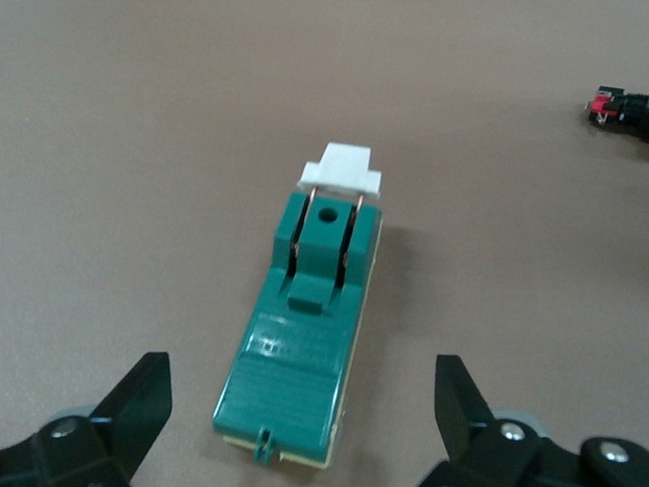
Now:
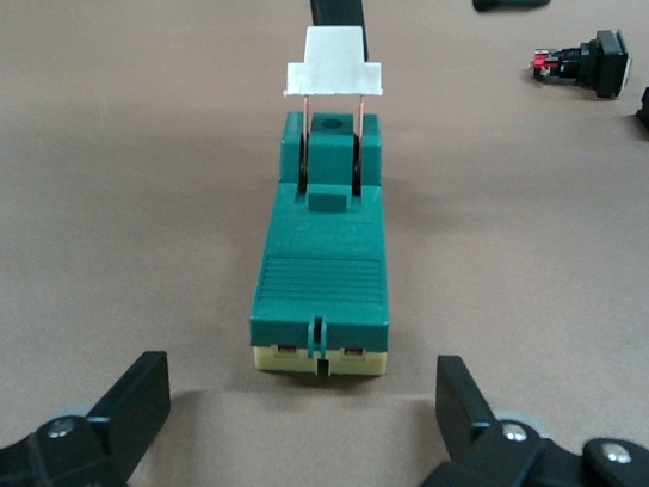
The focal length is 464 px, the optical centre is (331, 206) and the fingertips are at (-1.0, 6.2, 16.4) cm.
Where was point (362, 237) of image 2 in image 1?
[327, 347]
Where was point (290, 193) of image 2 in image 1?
[277, 282]
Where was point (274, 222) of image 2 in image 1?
[254, 315]
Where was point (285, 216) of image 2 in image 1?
[265, 310]
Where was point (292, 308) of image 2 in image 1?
[249, 414]
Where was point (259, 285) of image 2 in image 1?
[227, 385]
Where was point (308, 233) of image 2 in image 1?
[281, 333]
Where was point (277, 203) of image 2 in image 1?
[262, 292]
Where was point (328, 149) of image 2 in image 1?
[316, 248]
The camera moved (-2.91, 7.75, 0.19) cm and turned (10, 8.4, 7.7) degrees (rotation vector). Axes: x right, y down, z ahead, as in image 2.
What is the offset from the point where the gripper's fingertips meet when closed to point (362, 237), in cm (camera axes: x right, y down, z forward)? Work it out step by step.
Match in image 1: (327, 347)
Lens distortion: small
With the camera's turn undone = (327, 347) rotated by (-10, -8.4, -7.7) degrees = (282, 447)
Disparity in y = 447 − 237 = 210 px
Pixels from centre = 447 − 206 = 241 px
Depth = (focal length × move down − pixels from centre × move ahead) / disparity = (464 × 7.75 − 241 × 0.19) / 210 = (3596 − 45.79) / 210 = 3550.21 / 210 = 16.9 cm
Right of the camera = (x − centre x) × depth / focal length = (362 − 331) × 16.9 / 464 = 1.1 cm
Down from the camera = (y − centre y) × depth / focal length = (237 − 206) × 16.9 / 464 = 1.1 cm
From the fingertips = (right, down, depth) − fingertips = (1.1, 1.1, 16.9) − (-1.0, 6.2, 16.4) = (2.1, -5.1, 0.5) cm
Between the fingers? no
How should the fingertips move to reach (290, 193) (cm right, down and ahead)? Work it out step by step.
Match in image 1: (277, 282)
Lens distortion: small
With the camera's turn undone = (277, 282) rotated by (-10, -8.4, -7.7) degrees = (219, 384)
Disparity in y = 384 − 193 = 191 px
Pixels from centre = 384 − 206 = 178 px
Depth = (focal length × move down − pixels from centre × move ahead) / disparity = (464 × 7.75 − 178 × 0.19) / 191 = (3596 − 33.82) / 191 = 3562.18 / 191 = 18.7 cm
Right of the camera = (x − centre x) × depth / focal length = (290 − 331) × 18.7 / 464 = -1.7 cm
Down from the camera = (y − centre y) × depth / focal length = (193 − 206) × 18.7 / 464 = -0.5 cm
From the fingertips = (right, down, depth) − fingertips = (-1.7, -0.5, 18.7) − (-1.0, 6.2, 16.4) = (-0.7, -6.7, 2.3) cm
Between the fingers? no
